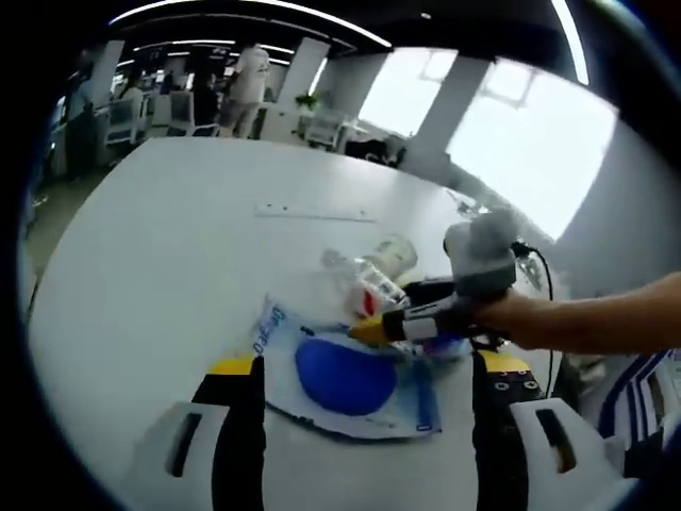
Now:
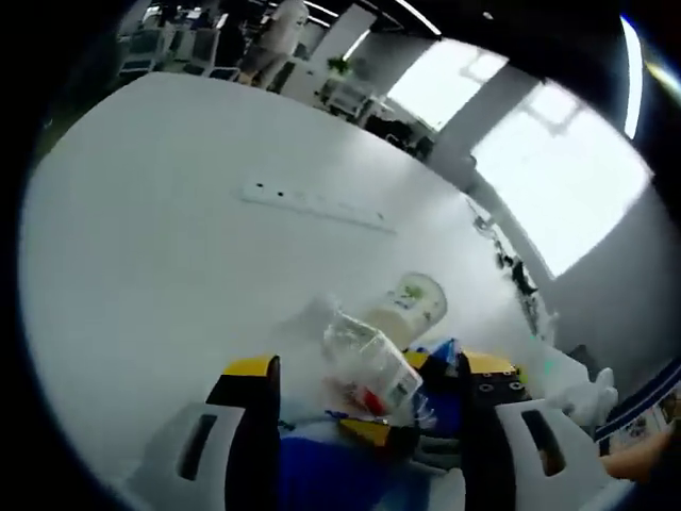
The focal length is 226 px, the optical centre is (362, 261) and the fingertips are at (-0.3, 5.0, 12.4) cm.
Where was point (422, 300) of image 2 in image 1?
[392, 247]
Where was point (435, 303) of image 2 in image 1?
[403, 249]
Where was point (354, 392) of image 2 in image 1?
[356, 305]
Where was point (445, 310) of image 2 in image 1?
[415, 256]
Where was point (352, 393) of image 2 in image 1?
[355, 308]
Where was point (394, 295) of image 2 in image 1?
[373, 249]
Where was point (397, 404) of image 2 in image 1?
[389, 305]
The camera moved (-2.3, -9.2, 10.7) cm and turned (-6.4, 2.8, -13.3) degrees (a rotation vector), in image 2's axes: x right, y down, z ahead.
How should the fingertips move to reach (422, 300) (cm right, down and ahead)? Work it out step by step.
Same point in image 1: (392, 247)
Lens distortion: small
Without the rotation = (392, 247) rotated by (6.4, -2.8, 13.3) degrees = (387, 228)
Shift in y = 228 - 300 = -72 px
Pixels from centre = 228 - 261 = -33 px
Depth = (focal length · move down - pixels from centre · move ahead) / shift = (226 · (-9.2) - (-33) · 10.7) / (-72) = (-2079.2 - (-353.1)) / (-72) = -1726.1 / (-72) = 24.0 cm
Right of the camera ≈ 6.7 cm
Down from the camera ≈ 4.3 cm
From the fingertips = (right, down, depth) - fingertips = (6.7, 4.3, 24.0) - (-0.3, 5.0, 12.4) = (7.0, -0.7, 11.6) cm
If I closed now, would that point be between the fingertips? no
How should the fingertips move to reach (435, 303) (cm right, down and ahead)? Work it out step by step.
Same point in image 1: (403, 249)
Lens distortion: small
Without the rotation = (403, 249) rotated by (6.4, -2.8, 13.3) degrees = (397, 232)
Shift in y = 232 - 303 = -71 px
Pixels from centre = 232 - 261 = -29 px
Depth = (focal length · move down - pixels from centre · move ahead) / shift = (226 · (-9.2) - (-29) · 10.7) / (-71) = (-2079.2 - (-310.3)) / (-71) = -1768.9 / (-71) = 24.9 cm
Right of the camera ≈ 8.5 cm
Down from the camera ≈ 4.9 cm
From the fingertips = (right, down, depth) - fingertips = (8.5, 4.9, 24.9) - (-0.3, 5.0, 12.4) = (8.8, -0.1, 12.5) cm
If I closed now, would that point be between the fingertips? no
